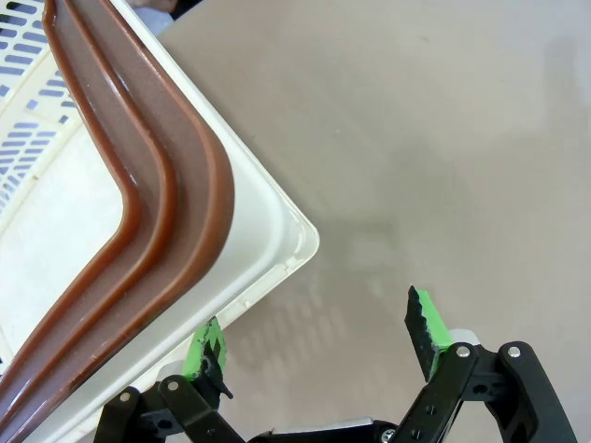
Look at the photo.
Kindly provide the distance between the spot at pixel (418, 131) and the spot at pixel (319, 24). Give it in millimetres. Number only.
127
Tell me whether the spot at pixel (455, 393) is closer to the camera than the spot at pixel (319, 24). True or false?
True.
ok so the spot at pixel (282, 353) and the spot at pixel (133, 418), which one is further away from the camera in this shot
spot at pixel (282, 353)
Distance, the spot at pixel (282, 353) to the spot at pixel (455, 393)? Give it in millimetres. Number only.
180
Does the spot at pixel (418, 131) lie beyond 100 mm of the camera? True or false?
True.
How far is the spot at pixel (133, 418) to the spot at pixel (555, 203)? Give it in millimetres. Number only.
304
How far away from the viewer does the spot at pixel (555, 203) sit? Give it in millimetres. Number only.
218
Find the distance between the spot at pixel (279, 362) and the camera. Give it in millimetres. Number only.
239
